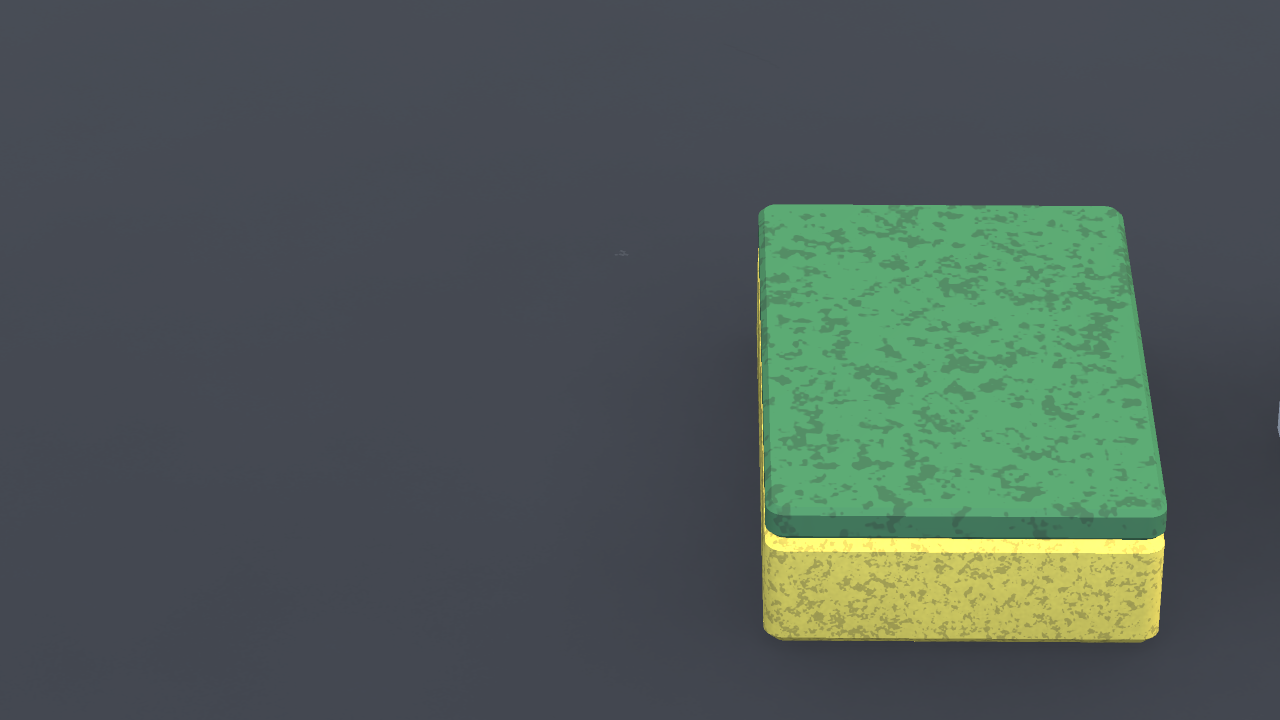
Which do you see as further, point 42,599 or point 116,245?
point 116,245

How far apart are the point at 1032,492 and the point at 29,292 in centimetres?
20.9

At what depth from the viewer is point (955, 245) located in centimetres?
84.8

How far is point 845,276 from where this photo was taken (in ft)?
2.751

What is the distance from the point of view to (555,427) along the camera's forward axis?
0.847 m

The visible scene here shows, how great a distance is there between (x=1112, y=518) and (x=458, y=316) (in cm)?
15.4

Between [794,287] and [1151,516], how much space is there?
0.295 ft

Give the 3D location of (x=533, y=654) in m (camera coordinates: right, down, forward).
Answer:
(-0.018, 0.048, 0.788)

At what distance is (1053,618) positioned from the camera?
78.6 cm

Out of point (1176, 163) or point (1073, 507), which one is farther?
point (1176, 163)

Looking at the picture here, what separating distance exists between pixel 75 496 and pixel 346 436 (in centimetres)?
5.0

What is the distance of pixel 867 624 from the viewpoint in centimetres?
78.7

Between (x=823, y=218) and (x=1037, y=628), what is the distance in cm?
10.3

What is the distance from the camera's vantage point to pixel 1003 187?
920 millimetres

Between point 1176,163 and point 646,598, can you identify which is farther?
point 1176,163

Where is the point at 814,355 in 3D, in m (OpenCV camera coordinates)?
(0.030, -0.001, 0.816)

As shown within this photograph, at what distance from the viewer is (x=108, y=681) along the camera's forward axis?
781mm

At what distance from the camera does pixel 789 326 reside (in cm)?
82.4

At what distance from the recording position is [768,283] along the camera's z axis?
83.6 centimetres

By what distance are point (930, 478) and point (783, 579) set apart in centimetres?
2.9

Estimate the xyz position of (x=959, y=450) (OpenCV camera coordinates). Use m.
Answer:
(0.053, 0.015, 0.791)
